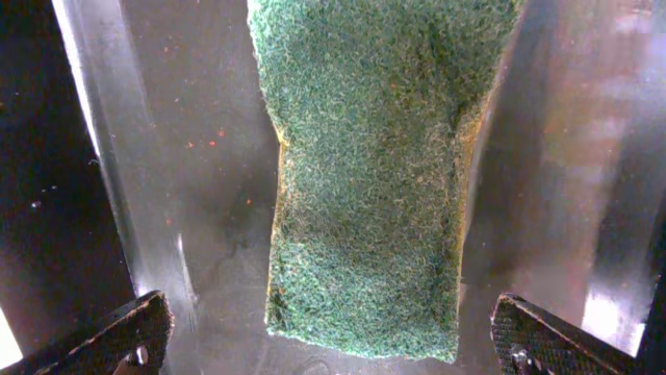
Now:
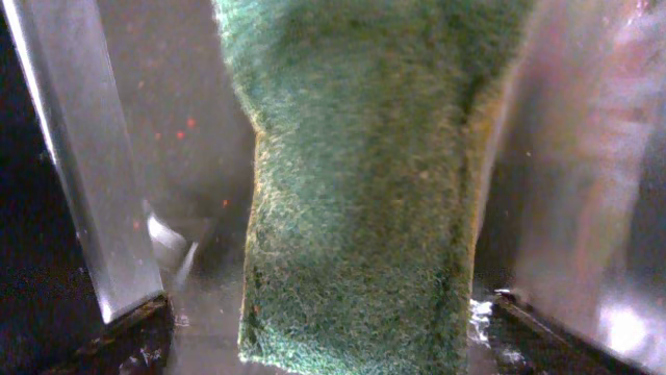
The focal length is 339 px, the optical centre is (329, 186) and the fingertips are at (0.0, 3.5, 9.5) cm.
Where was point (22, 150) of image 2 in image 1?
[75, 154]
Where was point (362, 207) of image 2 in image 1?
[370, 206]
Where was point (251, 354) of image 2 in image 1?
[277, 329]
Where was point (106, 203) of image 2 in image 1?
[141, 202]
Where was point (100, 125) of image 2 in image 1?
[138, 133]
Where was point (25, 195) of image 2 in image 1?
[76, 197]
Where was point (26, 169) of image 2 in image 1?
[79, 172]
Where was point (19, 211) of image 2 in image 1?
[71, 212]
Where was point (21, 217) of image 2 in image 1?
[74, 214]
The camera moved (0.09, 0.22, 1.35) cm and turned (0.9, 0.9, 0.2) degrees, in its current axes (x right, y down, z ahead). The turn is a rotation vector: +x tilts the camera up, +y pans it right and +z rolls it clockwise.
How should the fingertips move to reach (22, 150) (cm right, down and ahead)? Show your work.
In image 1: (75, 154)
Lens distortion: small
Without the rotation = (75, 154) rotated by (-0.9, -0.9, -0.2) degrees = (67, 160)
Disparity in x = 67 - 22 = 45 px
Pixels from centre = 67 - 329 = -262 px
Depth = (focal length * move right - pixels from centre * move ahead) / disparity = (339 * 0.09 - (-262) * 1.35) / 45 = (30.51 - (-353.7)) / 45 = 384.21 / 45 = 8.5 cm
Right of the camera = (x - centre x) * depth / focal length = (22 - 329) * 8.5 / 339 = -7.7 cm
Down from the camera = (y - centre y) * depth / focal length = (150 - 186) * 8.5 / 339 = -0.9 cm
Offset = (right, down, depth) - fingertips = (-7.7, -0.9, 8.5) - (0.0, 3.5, 9.5) = (-7.7, -4.4, -1.0) cm
Between the fingers? no
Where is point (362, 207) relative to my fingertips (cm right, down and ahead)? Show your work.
In image 1: (370, 206)
Lens distortion: small
Without the rotation = (370, 206) rotated by (-0.9, -0.9, -0.2) degrees = (365, 211)
Disparity in y = 211 - 207 = 4 px, too small to triangulate
Depth by eye ~ 6.6 cm
Right of the camera = (x - centre x) * depth / focal length = (362 - 329) * 6.6 / 339 = 0.6 cm
Down from the camera = (y - centre y) * depth / focal length = (207 - 186) * 6.6 / 339 = 0.4 cm
Offset = (right, down, depth) - fingertips = (0.6, 0.4, 6.6) - (0.0, 3.5, 9.5) = (0.6, -3.1, -2.9) cm
Between the fingers? no
